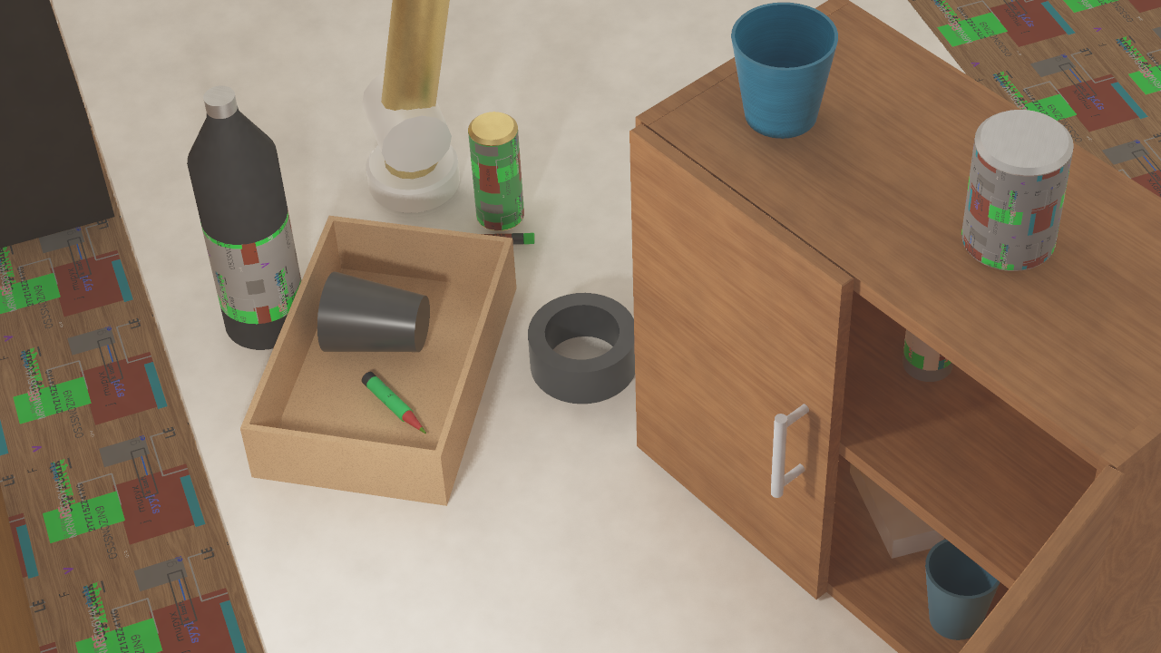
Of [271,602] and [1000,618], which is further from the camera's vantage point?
[271,602]

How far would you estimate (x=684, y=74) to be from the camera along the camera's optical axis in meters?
2.469

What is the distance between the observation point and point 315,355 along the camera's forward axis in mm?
2178

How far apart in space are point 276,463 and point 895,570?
60.7 cm

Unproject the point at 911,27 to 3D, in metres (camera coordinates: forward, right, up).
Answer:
(2.514, 0.397, 0.359)

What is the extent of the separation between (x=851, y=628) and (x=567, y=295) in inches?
18.53

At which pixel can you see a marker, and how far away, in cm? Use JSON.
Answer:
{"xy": [391, 400], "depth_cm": 211.3}

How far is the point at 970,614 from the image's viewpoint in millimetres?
1856

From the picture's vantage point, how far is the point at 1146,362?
1.575 m

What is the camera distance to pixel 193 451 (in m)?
3.271

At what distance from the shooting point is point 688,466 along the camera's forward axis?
2012 mm

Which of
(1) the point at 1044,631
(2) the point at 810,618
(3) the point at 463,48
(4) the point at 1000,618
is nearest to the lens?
(4) the point at 1000,618

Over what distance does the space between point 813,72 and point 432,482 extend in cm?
58.2

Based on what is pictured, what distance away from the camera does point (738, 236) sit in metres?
1.723

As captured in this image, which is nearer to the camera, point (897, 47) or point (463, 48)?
point (897, 47)

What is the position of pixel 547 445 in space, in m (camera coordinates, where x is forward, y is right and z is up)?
(2.088, -0.033, -0.119)

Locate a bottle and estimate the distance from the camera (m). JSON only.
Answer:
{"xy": [244, 221], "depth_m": 2.056}

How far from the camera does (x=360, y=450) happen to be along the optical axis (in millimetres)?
2004

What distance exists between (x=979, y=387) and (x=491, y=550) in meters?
0.493
